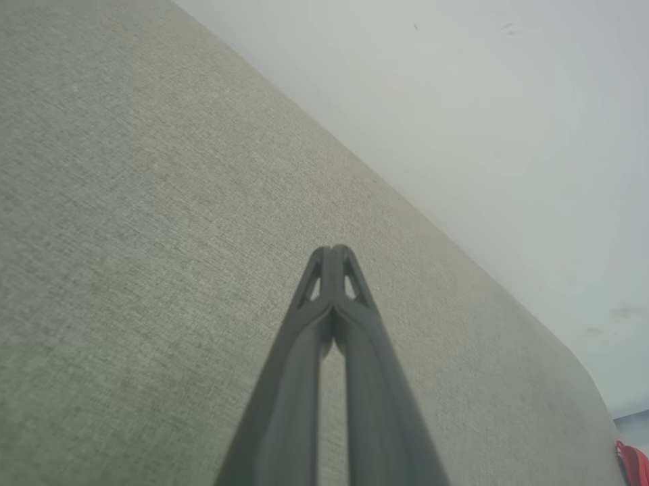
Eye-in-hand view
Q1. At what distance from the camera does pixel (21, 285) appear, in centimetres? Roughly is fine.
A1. 15 cm

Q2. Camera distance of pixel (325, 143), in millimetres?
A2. 379 mm

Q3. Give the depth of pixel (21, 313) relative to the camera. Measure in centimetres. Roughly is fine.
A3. 14 cm

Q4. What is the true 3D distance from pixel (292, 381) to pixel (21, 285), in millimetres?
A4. 147 mm

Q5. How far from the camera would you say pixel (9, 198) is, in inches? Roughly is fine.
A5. 6 in

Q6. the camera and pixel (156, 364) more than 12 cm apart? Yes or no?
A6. Yes

